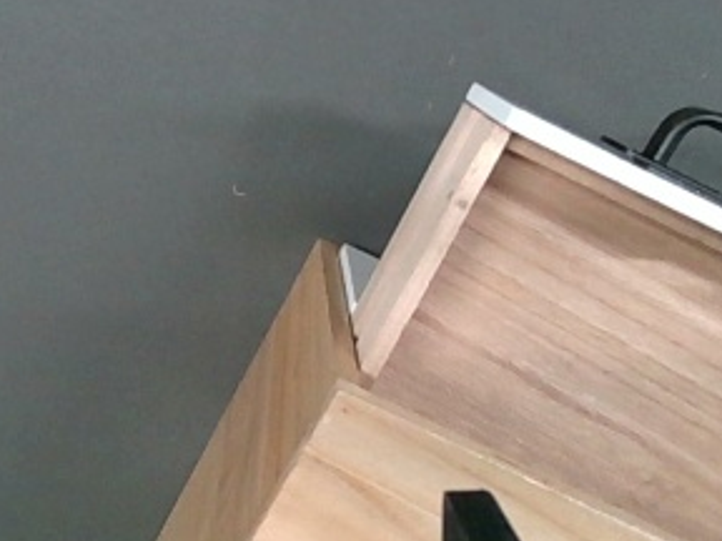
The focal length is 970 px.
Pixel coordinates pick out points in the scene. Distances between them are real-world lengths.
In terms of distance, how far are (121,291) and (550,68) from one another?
290 millimetres

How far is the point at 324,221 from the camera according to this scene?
0.594 m

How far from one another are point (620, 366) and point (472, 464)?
0.400 ft

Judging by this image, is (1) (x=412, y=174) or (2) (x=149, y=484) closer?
(1) (x=412, y=174)

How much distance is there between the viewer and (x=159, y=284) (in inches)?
23.53

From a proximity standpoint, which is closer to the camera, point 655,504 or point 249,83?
point 655,504

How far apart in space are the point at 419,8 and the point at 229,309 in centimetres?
21.6

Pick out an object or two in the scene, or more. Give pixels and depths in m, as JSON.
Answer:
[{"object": "drawer", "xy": [695, 381], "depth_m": 0.505}]

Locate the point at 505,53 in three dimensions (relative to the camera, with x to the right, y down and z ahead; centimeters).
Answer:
(8.2, -12.6, 56.9)

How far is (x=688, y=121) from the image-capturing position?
0.435 m

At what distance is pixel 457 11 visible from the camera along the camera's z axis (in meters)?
0.559

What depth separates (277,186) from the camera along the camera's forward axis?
1.916 feet

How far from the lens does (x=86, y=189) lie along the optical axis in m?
0.575

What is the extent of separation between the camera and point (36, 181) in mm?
570

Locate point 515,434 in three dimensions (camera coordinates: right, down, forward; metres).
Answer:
(0.074, 0.080, 0.503)

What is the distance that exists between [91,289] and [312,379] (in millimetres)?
209

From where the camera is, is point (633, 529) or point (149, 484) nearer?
point (633, 529)

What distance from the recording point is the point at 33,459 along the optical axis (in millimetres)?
631
